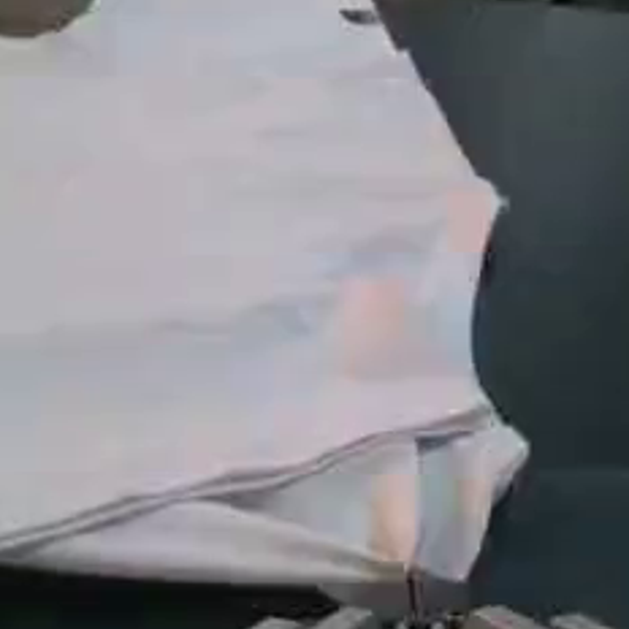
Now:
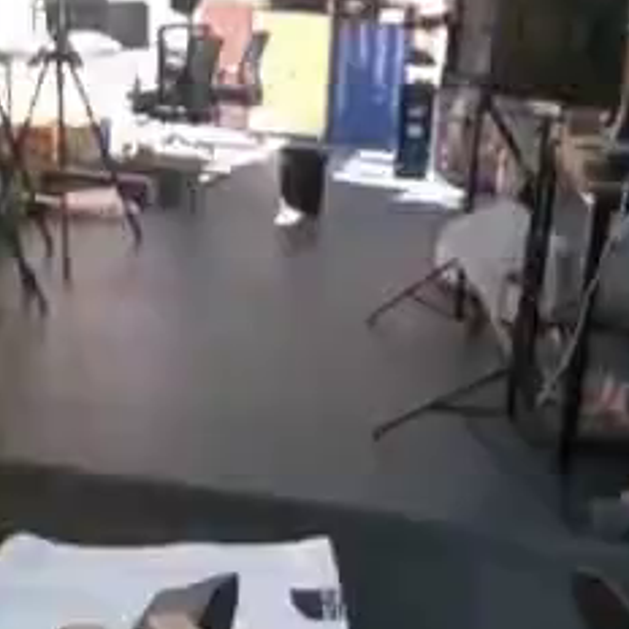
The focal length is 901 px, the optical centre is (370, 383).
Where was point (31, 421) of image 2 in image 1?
hidden
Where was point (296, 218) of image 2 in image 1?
out of view
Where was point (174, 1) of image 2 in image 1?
out of view
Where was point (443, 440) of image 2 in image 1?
hidden
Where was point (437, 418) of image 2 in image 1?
hidden
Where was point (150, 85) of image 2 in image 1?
out of view
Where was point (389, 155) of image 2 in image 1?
out of view
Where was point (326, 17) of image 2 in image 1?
out of view
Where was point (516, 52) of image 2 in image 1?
out of view
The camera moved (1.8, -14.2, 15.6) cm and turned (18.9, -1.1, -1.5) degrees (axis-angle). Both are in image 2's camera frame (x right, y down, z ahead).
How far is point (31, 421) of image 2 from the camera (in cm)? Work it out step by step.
Match in image 1: hidden, so can't triangulate
Estimated depth ≈ 257.3 cm
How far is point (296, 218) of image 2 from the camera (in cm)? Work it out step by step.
Match in image 1: out of view, so can't triangulate
Estimated depth ≈ 538.5 cm
